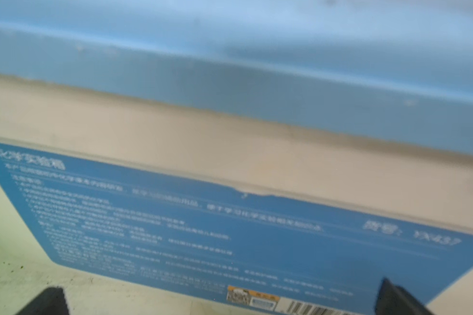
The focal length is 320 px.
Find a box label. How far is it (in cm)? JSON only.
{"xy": [271, 254], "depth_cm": 12.0}
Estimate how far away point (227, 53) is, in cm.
5.3
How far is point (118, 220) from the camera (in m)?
0.13
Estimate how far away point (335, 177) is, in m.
0.08
